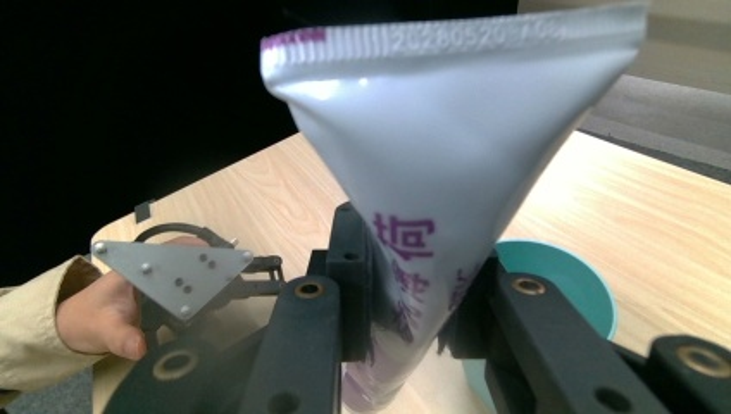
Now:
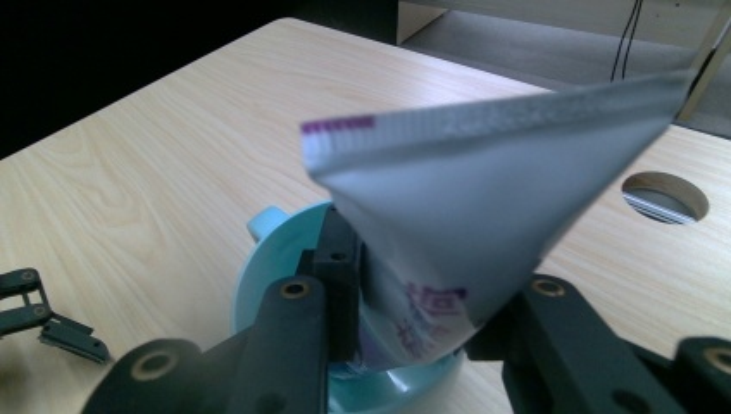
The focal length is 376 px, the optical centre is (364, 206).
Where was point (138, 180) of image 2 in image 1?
[314, 201]
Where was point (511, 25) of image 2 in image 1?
[626, 77]
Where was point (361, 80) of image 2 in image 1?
hidden
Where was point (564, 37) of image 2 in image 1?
[689, 92]
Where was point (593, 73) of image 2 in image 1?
[724, 133]
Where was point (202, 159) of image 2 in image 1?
hidden
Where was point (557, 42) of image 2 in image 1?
[680, 98]
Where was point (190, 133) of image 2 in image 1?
hidden
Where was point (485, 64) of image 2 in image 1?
[594, 116]
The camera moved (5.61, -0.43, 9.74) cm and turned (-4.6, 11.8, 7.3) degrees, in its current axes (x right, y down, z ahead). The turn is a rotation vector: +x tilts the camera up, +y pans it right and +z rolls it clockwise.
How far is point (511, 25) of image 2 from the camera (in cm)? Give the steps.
Same point in image 1: (626, 77)
Lens distortion: small
Corrected for the turn = (626, 77) rotated by (4.6, -11.8, -7.3) degrees = (512, 33)
Parallax in y = 33 - 25 = 8 px, too small to triangulate
Depth by eye ≈ 189.9 cm
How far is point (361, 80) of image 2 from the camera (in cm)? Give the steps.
Same point in image 1: hidden, so can't triangulate
Depth by eye ≈ 42.6 cm
